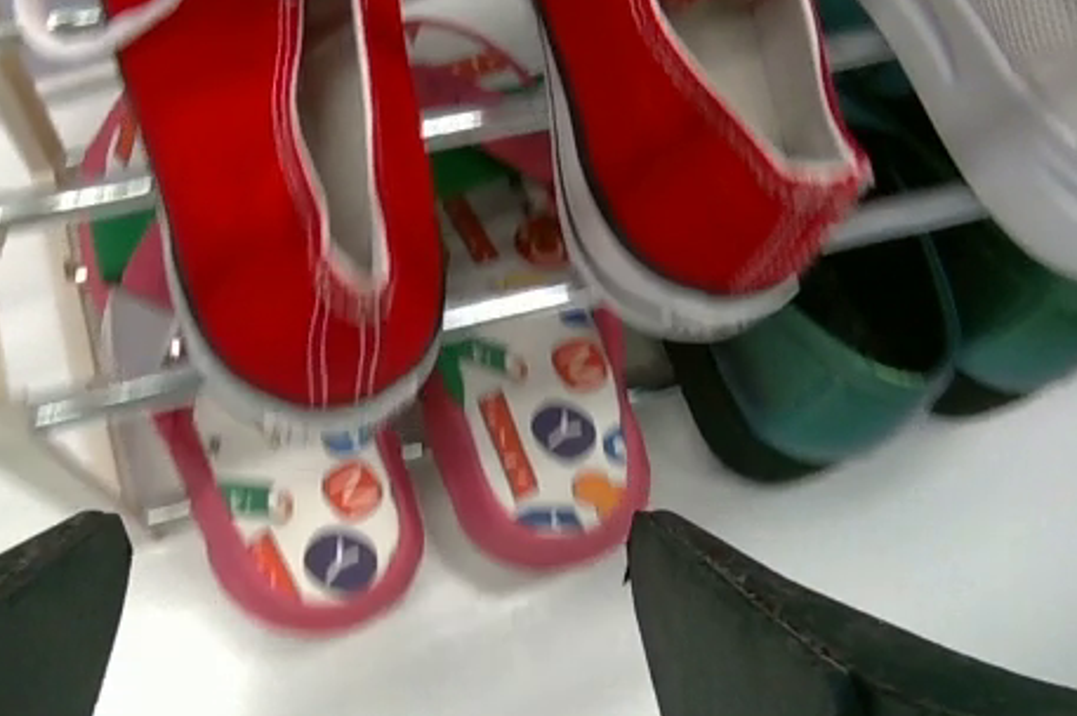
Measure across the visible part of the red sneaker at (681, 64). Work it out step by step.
True size ≈ 6.3 cm
Edges: (553, 102), (817, 25)
Size in pixels = √((817 - 553)² + (102 - 25)²) = 275 px
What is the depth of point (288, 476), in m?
0.353
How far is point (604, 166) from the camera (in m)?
0.219
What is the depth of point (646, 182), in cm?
20.9
